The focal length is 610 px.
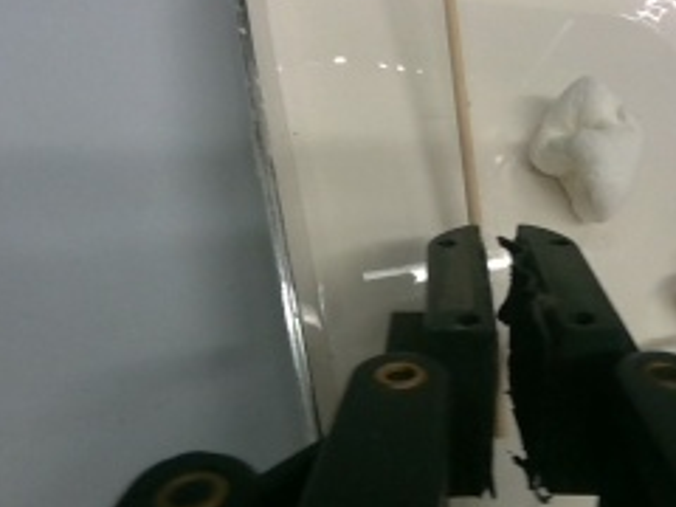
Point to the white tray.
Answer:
(266, 204)

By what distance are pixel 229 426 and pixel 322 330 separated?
0.021 metres

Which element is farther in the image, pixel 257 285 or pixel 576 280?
pixel 257 285

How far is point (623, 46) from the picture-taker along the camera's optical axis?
0.511 feet

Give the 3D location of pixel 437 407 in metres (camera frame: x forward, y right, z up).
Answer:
(0.063, 0.011, -0.016)

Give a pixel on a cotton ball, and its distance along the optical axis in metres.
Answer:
(587,145), 0.120 metres

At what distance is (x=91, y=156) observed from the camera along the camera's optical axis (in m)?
0.115

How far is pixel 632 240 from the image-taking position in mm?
128

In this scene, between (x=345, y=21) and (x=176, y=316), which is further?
(x=345, y=21)

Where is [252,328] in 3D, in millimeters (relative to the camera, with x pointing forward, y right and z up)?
(107, -14, -13)

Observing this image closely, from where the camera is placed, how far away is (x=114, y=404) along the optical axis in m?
0.098

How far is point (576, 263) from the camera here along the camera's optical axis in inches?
3.28

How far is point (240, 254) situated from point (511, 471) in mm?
60

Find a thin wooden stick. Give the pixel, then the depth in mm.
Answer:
(457, 71), 138 mm

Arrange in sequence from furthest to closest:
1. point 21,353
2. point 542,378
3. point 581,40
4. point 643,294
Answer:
point 581,40
point 643,294
point 21,353
point 542,378

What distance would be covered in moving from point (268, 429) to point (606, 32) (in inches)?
5.29

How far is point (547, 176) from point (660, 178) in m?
0.032

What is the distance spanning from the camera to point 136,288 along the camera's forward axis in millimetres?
106

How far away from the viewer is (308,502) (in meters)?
0.053

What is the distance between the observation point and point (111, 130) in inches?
4.64
